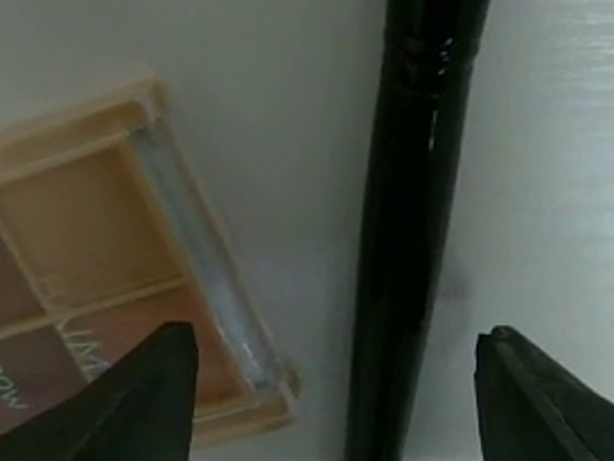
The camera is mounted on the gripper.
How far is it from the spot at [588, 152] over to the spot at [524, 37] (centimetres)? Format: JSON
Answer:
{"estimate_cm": 2.3}
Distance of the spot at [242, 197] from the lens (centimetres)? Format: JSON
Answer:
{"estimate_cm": 15.3}
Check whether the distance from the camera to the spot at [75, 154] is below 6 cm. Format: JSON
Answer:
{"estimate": false}
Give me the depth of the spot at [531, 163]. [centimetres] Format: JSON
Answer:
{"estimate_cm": 14.6}
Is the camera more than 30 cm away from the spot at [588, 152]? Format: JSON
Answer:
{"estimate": false}
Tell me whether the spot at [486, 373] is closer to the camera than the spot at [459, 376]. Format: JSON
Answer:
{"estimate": true}
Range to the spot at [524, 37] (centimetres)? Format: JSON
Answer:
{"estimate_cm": 13.6}
